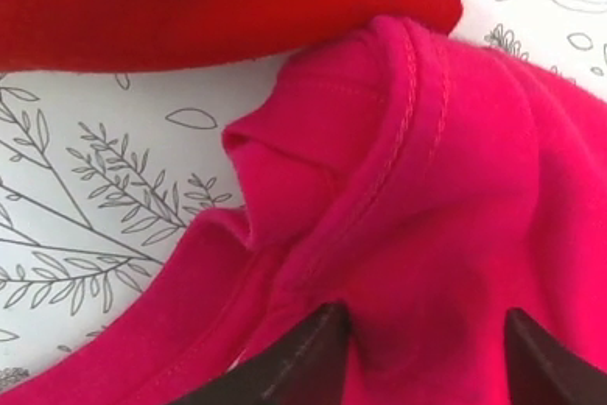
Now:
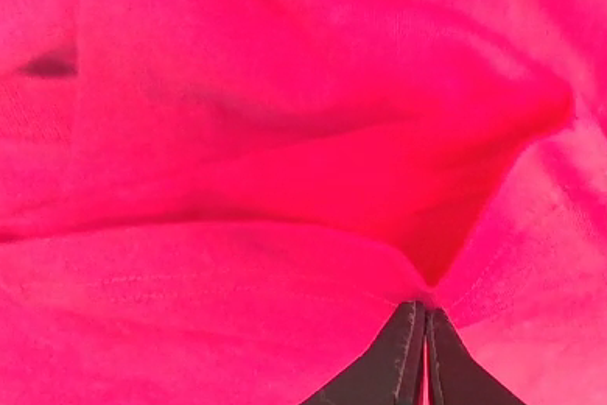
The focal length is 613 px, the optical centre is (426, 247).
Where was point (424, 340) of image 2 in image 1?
on the gripper
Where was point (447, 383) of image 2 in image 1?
on the gripper
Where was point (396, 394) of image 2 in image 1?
on the gripper
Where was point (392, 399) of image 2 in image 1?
on the gripper
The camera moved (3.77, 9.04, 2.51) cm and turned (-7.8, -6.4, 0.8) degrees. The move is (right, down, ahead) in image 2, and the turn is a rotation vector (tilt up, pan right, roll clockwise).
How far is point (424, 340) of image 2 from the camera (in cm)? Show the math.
Match in image 1: it moves with the camera, so can't triangulate
Depth ≈ 12.0 cm
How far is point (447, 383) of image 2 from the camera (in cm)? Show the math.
Match in image 1: it moves with the camera, so can't triangulate
Depth ≈ 9.4 cm
